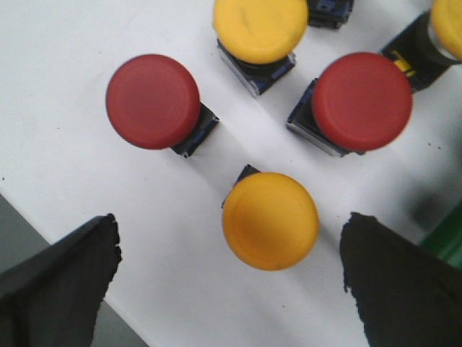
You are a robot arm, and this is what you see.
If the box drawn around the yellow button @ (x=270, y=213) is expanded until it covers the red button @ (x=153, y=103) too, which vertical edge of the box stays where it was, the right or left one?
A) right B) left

A

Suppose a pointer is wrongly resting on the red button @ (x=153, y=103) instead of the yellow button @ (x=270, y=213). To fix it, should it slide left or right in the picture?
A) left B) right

B

